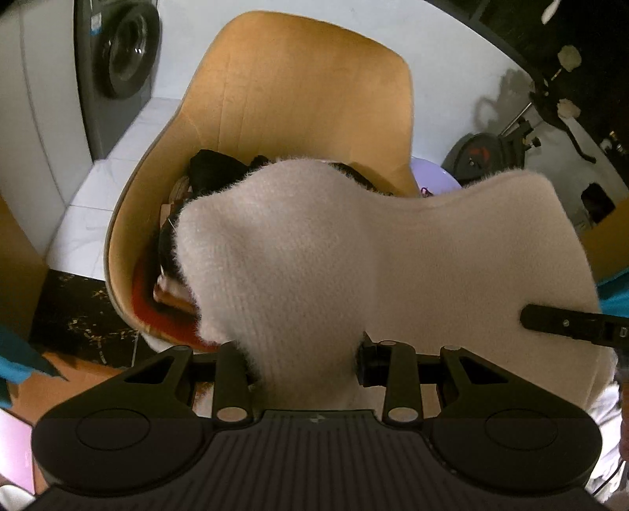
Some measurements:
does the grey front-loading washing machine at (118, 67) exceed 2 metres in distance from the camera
no

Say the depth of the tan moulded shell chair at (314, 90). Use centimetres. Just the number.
48.3

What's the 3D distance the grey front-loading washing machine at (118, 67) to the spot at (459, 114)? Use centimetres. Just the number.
181.6

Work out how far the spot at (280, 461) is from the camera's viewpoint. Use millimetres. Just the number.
46

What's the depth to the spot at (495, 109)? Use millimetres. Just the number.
1377

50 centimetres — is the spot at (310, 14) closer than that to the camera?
no

